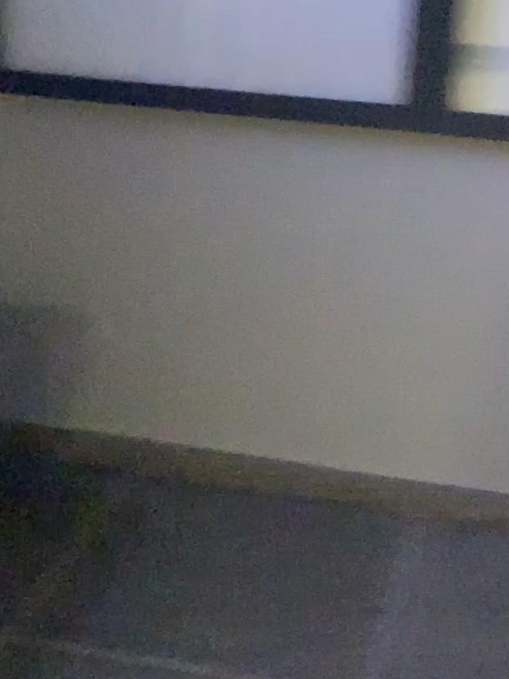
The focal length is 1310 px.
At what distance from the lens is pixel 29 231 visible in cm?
291

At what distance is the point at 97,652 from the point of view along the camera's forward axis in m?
2.43

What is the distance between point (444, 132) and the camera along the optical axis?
102 inches

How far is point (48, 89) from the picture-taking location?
2771 millimetres

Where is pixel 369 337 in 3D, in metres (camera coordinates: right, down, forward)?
(0.25, -0.01, 2.81)

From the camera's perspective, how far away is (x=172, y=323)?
2908 millimetres

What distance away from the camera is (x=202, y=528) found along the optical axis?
284cm

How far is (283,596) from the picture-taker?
2618mm

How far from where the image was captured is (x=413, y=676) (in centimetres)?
238

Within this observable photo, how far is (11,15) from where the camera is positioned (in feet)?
8.95

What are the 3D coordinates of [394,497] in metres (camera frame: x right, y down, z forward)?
(0.31, 0.35, 2.92)
